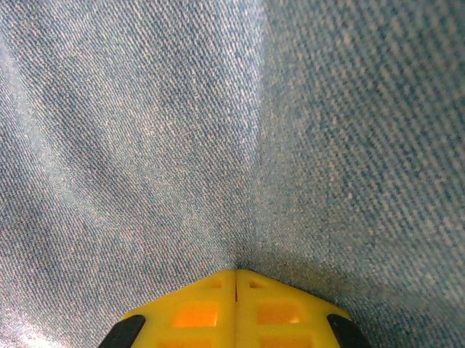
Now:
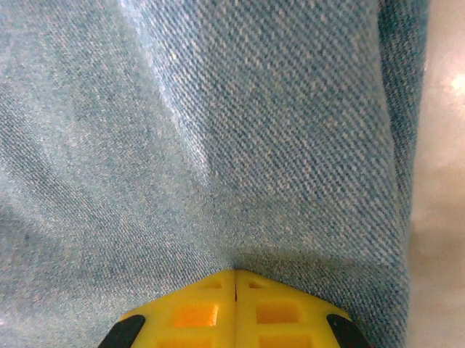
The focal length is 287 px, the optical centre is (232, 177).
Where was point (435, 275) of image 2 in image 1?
out of view
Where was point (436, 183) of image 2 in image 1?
out of view
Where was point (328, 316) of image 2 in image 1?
on the gripper
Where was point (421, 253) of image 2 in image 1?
out of view
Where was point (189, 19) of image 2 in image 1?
out of view
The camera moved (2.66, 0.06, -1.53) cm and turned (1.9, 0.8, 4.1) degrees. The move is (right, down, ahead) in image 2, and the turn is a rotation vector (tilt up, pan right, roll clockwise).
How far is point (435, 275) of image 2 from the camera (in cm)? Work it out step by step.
Same point in image 1: out of view, so can't triangulate
Depth ≈ 8.5 cm
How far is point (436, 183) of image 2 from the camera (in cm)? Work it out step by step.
Same point in image 1: out of view, so can't triangulate
Depth ≈ 7.8 cm
